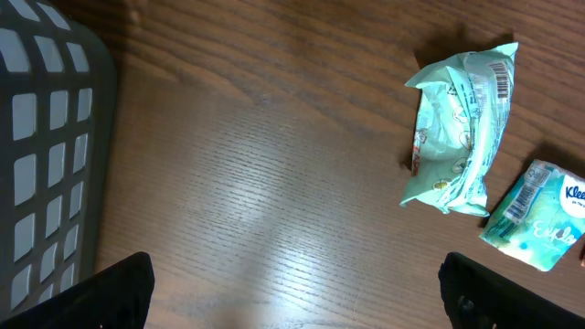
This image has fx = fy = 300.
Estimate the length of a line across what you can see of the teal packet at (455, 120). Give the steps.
Actual span ~ 11.3 cm
Edge pixels: (446, 213), (463, 53)
Span in the image = sqrt((463 - 446)**2 + (213 - 53)**2) = 161 px
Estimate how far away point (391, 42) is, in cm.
21.4
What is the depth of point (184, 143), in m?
0.248
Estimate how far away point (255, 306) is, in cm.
29.3
